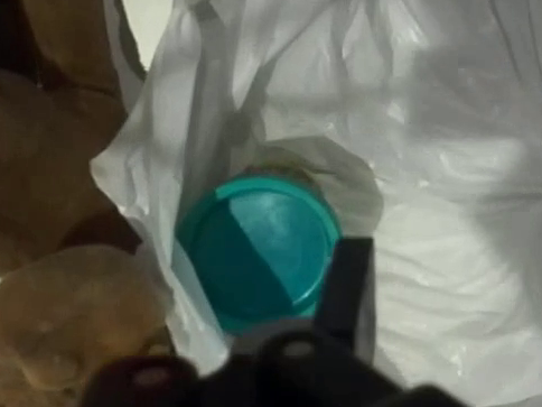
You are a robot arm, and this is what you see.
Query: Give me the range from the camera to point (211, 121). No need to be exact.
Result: about 295 mm
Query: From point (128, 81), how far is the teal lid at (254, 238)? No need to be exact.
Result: about 78 mm
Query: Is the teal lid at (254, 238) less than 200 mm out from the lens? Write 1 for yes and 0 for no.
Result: 0
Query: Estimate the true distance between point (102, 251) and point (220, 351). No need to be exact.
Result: about 44 mm
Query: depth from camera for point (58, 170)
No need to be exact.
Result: about 248 mm
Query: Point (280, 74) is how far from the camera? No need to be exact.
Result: about 299 mm
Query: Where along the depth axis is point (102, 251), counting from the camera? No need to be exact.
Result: about 230 mm
